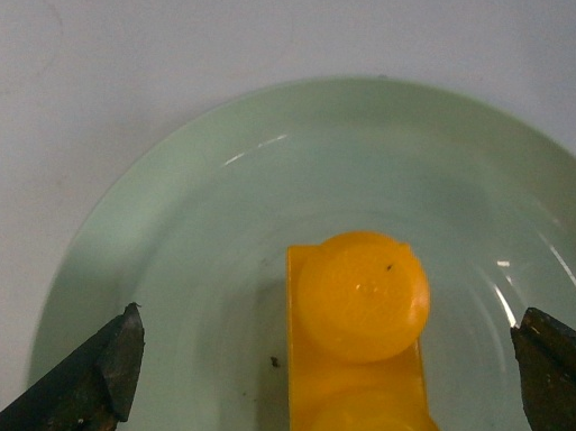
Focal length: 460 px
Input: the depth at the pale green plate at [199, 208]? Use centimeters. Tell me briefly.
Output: The distance between the lens and the pale green plate at [199, 208] is 15.2 centimeters.
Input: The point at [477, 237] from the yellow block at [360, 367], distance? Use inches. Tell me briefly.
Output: The point at [477, 237] and the yellow block at [360, 367] are 3.1 inches apart.
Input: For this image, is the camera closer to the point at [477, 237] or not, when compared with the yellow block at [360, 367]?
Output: no
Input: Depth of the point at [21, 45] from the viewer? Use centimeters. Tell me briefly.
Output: The z-distance from the camera to the point at [21, 45] is 18.9 centimeters.
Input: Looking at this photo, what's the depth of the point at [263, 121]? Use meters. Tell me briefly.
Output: From the lens, the point at [263, 121] is about 0.156 meters away.
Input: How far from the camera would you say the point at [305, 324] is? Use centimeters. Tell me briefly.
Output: The camera is separated from the point at [305, 324] by 8.9 centimeters.
